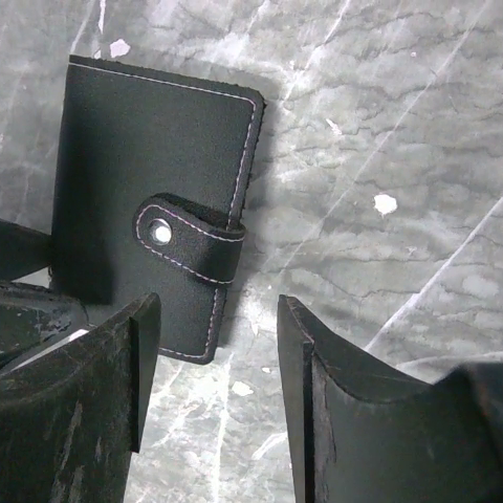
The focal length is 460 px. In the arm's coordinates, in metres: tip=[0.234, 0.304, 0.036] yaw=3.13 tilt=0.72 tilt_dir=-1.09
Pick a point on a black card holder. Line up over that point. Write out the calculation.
Black card holder: at (160, 128)
Spot straight below the gripper: (248, 281)
Gap right in the picture ≈ -0.027 m
Gap up in the picture ≈ 0.057 m
Picture right, in the arm's axes = (cos(yaw), sin(yaw)) = (cos(3.13), sin(3.13)) = (-1.000, 0.012)
Picture up, in the arm's axes = (-sin(yaw), cos(yaw)) = (-0.012, -1.000)
Move = gap right × picture right + gap up × picture up = -0.027 × (-1.000, 0.012) + 0.057 × (-0.012, -1.000) = (0.026, -0.057) m
Goal = tip + move = (0.234, 0.304) + (0.026, -0.057) = (0.260, 0.247) m
Distance to move = √(0.026² + (-0.057)²) = 0.063 m
Already lined up (within 0.02 m)? 0.063 ≥ 0.02, so no
